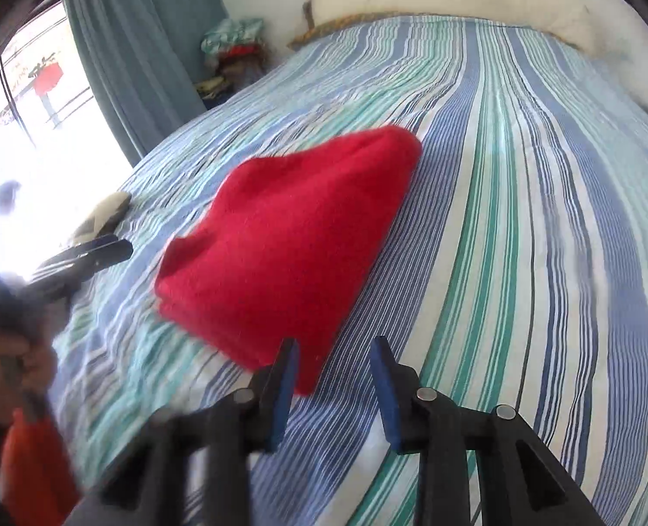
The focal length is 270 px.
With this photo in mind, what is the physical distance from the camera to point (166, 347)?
0.191m

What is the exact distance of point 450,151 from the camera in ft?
0.819

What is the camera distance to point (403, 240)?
19.2 centimetres

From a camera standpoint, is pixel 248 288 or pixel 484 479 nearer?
pixel 484 479

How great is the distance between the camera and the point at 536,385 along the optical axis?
0.096m

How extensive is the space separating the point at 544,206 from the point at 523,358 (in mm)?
138

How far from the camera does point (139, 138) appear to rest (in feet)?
4.240

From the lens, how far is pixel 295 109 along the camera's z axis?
503mm

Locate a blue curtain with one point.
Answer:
[137,64]

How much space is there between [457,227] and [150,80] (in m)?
1.996

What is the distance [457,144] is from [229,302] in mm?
280

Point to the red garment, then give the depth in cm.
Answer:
(285, 242), 18.2 cm

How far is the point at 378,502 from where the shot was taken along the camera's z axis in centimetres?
9.0

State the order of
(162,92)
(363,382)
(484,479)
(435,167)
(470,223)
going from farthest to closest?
(162,92) > (435,167) > (470,223) > (363,382) > (484,479)

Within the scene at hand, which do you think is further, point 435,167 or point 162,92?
point 162,92

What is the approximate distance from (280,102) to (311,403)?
0.685 m

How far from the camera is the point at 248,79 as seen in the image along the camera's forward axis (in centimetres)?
163.5

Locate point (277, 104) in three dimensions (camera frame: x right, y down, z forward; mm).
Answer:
(-121, -404, 590)

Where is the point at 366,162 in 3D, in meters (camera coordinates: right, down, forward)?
(0.037, -0.089, 0.224)
